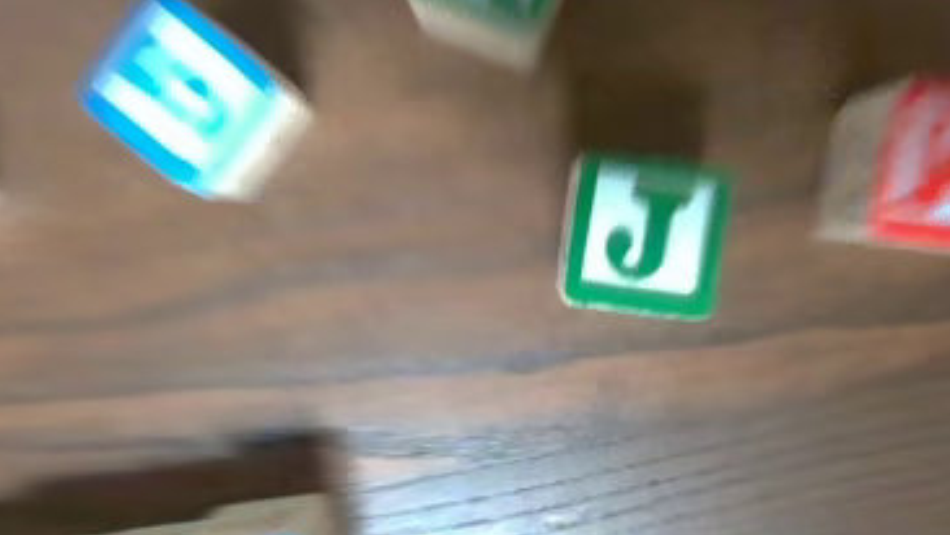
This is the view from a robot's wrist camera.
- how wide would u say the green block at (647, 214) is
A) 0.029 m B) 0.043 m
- A)
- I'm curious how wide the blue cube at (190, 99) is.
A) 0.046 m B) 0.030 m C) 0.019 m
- B)
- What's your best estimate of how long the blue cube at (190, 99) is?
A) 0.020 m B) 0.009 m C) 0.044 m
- C)
